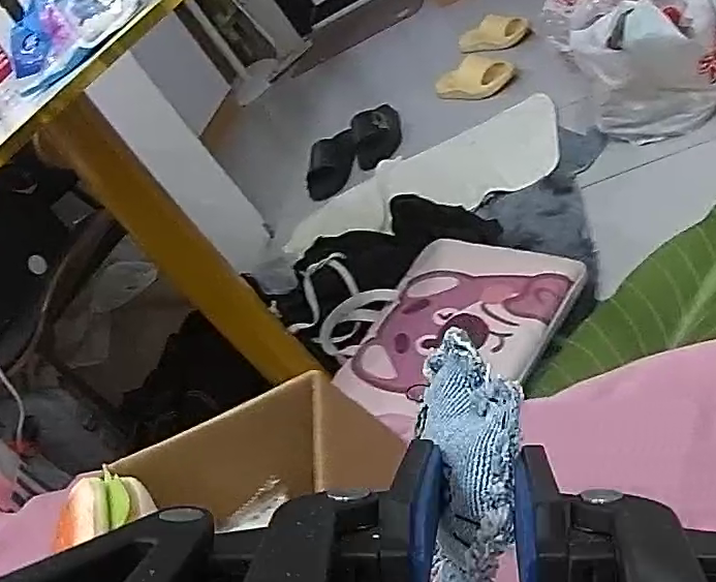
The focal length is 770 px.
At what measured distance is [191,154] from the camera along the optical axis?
1.724 metres

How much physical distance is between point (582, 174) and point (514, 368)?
19.51 inches

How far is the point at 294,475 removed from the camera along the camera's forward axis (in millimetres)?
396

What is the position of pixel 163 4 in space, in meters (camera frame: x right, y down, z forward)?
(-0.191, -0.267, 0.683)

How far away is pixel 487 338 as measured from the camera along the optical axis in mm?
1037

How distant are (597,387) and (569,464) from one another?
0.154 ft

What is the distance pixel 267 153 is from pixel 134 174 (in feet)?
4.717

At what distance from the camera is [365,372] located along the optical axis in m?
1.096

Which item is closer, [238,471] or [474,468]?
[474,468]

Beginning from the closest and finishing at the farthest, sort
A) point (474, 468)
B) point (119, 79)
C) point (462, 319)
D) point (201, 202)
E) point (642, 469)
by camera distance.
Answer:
1. point (474, 468)
2. point (642, 469)
3. point (462, 319)
4. point (119, 79)
5. point (201, 202)

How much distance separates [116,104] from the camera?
1566mm

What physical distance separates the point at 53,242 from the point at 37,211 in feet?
0.210

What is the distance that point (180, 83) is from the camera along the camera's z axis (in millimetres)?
2648

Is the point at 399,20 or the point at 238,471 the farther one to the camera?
the point at 399,20

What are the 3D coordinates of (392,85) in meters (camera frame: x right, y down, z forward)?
(0.089, -0.588, 2.162)

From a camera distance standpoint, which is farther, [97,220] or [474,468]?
[97,220]

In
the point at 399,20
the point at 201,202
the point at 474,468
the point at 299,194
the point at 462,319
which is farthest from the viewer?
the point at 399,20

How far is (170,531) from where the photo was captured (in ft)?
0.301

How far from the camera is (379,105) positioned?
2.104 meters

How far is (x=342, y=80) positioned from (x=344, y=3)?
0.708 metres

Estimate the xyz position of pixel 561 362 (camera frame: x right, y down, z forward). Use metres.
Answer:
(0.276, 0.098, 1.024)

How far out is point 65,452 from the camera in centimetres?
133.1

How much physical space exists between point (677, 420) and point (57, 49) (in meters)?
0.624
